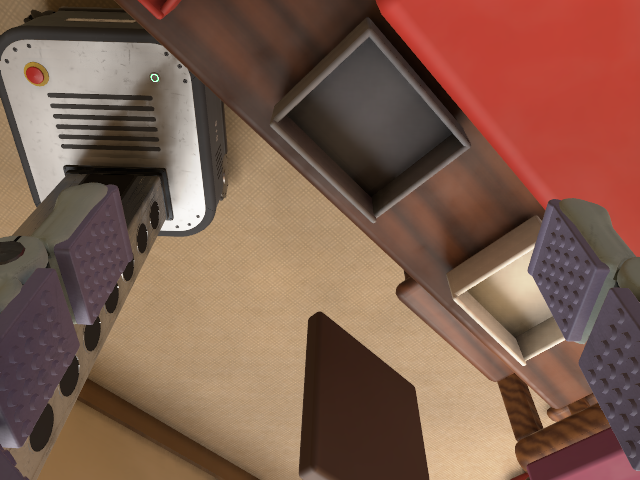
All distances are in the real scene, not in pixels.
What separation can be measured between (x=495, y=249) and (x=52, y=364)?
439 mm

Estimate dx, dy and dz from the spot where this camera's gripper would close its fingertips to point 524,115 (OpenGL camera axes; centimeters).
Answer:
(9.6, 5.7, -11.9)

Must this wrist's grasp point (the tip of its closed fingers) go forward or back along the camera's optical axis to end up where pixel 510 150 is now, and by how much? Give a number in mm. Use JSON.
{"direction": "forward", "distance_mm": 131}

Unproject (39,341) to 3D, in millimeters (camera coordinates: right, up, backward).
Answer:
(-53, -19, -101)

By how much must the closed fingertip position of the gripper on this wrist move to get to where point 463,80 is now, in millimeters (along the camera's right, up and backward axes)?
(64, 71, -110)

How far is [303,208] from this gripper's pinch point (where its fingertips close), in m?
1.354

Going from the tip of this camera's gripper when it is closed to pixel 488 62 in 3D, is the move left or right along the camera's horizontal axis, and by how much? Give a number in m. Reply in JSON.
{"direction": "right", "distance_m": 0.074}

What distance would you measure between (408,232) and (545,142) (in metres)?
0.240

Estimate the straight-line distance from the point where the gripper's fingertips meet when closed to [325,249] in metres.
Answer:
1.428

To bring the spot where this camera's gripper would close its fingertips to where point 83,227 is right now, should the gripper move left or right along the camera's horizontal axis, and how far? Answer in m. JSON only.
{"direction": "left", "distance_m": 0.055}

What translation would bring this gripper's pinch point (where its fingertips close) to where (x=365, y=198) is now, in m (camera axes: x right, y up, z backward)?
(0.036, 0.032, -0.314)

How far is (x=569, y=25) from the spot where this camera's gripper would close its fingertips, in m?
0.170

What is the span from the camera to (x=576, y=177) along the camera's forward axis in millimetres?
277

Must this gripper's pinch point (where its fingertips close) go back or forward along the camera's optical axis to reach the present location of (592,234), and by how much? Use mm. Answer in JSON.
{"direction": "back", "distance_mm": 22}

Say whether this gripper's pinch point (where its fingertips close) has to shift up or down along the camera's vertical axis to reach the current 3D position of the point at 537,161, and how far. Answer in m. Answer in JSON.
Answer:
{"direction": "up", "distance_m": 0.036}

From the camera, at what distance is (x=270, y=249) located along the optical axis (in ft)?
5.157

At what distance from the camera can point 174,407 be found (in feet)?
6.515

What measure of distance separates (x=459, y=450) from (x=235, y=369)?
94.3cm

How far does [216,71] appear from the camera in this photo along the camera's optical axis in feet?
1.381

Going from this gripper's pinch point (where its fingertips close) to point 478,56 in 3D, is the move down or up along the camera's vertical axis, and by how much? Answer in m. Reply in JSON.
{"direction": "up", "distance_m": 0.080}
